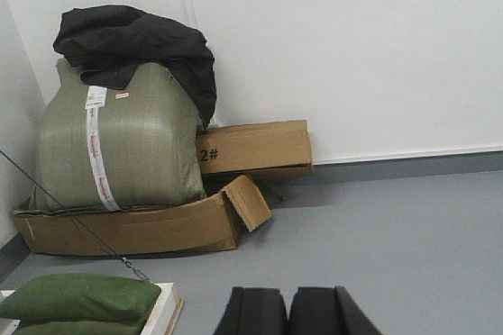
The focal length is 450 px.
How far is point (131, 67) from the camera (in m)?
1.746
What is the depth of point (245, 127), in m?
2.044
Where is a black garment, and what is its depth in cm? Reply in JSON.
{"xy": [105, 40], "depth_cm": 168.4}
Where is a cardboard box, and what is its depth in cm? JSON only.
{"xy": [263, 150], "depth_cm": 188.1}
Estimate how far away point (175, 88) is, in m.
1.763
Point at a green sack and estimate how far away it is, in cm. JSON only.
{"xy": [67, 296], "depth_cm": 132.9}
